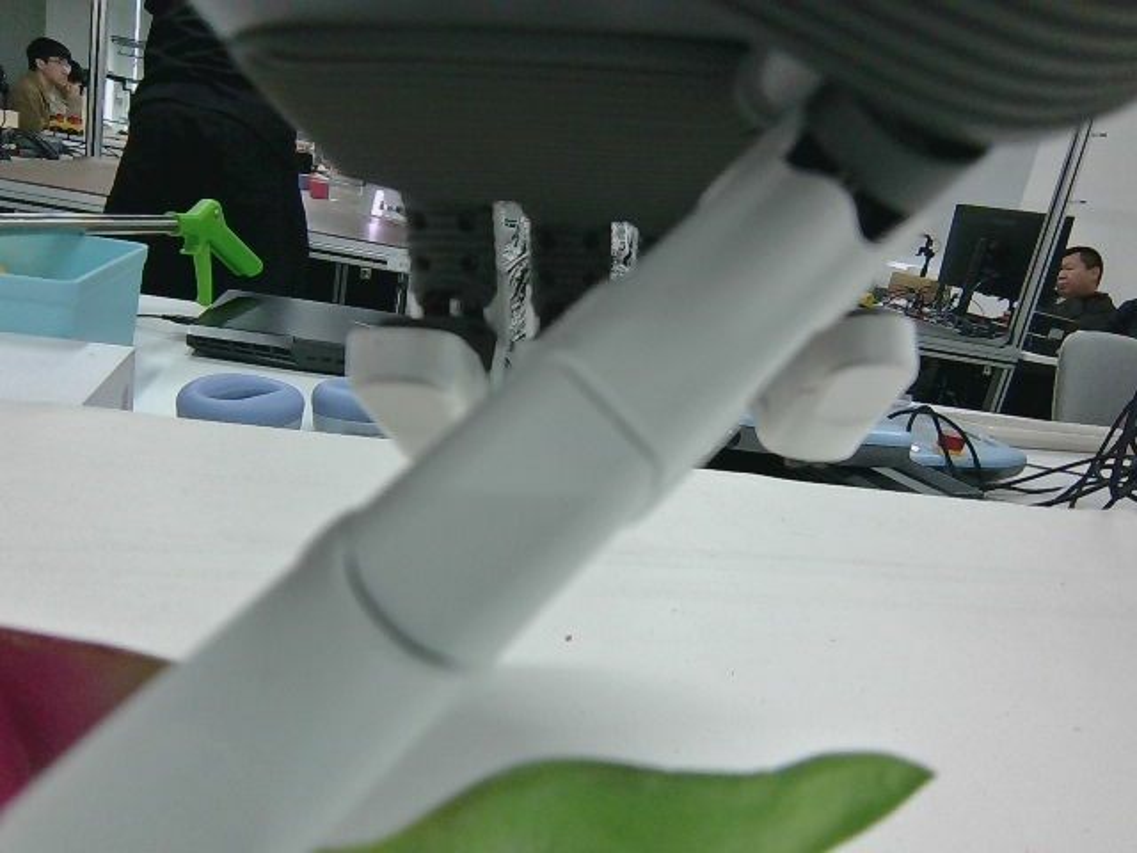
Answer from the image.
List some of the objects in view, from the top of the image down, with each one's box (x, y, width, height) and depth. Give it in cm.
1. green clamp: [167, 199, 96, 107], 93.0 cm
2. light blue plastic bin: [0, 231, 147, 114], 57.3 cm
3. black laptop: [187, 290, 213, 85], 85.9 cm
4. white box: [0, 332, 135, 79], 50.8 cm
5. blue round cushion: [176, 373, 130, 55], 58.3 cm
6. blue round cushion: [313, 377, 69, 58], 63.5 cm

